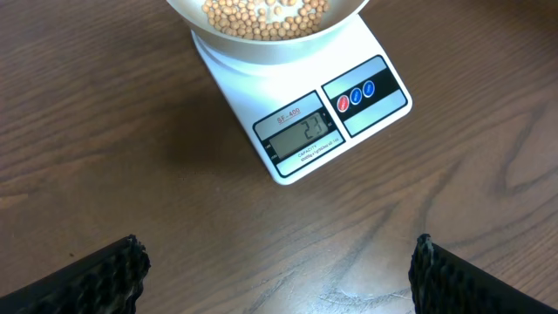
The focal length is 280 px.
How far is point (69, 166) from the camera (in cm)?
25.6
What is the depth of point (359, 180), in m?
0.265
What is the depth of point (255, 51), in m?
0.192
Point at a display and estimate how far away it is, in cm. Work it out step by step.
Pixel: (309, 130)
Edge pixels: (275, 149), (324, 121)
Span in pixels = √((324 − 275)² + (149 − 121)²) = 56 px
Actual span ≈ 5.1 cm
Depth = focal length × actual span / span in pixels = 280 × 5.1 / 56 = 25.5 cm
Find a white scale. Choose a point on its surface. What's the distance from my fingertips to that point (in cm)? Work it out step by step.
Where the fingertips would meet: at (278, 257), depth ≈ 9.5 cm
White scale: at (312, 104), depth ≈ 25.6 cm
Forward = object depth − fingertip depth = 25.6 − 9.5 = 16.1 cm
Right of the fingertips ≈ 2.9 cm
Down from the fingertips ≈ -8.2 cm
Distance = √(forward² + right² + down²) = √(16.1² + 2.9² + (-8.2)²) = 18.3 cm
